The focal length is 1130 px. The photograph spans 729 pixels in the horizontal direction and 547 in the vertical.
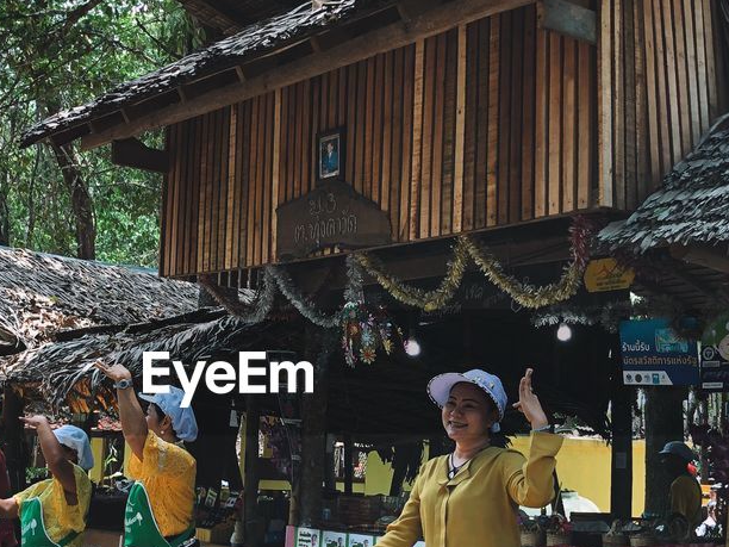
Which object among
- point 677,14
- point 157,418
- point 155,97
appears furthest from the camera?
point 155,97

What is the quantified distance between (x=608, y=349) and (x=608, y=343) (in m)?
0.12

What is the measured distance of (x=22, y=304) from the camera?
527 inches

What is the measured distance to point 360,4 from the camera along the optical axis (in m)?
6.62

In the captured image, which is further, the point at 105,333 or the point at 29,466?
the point at 29,466

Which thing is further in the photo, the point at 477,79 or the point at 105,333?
the point at 105,333

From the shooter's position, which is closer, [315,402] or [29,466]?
[315,402]

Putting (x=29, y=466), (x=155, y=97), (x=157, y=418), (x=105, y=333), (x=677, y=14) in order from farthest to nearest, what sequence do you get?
(x=29, y=466) → (x=105, y=333) → (x=155, y=97) → (x=677, y=14) → (x=157, y=418)

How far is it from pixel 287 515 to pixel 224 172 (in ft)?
10.2

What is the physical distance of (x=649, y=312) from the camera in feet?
22.9

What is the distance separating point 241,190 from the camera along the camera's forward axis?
8.74 metres

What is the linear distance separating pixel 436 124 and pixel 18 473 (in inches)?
305

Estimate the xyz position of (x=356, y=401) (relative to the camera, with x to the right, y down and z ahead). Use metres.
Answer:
(-0.08, 1.35, 11.87)

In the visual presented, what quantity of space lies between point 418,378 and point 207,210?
11.4 ft

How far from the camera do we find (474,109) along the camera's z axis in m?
7.10

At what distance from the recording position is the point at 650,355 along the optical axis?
6.83 metres

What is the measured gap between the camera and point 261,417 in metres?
10.7

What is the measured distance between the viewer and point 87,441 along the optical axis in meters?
6.67

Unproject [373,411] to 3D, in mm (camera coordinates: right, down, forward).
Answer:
(96, 1519, 12275)

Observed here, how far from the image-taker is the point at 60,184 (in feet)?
68.3

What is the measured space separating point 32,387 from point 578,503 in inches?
355

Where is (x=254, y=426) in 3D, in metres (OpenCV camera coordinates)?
(-0.96, 1.33, 9.69)

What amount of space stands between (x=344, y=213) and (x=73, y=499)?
2697mm
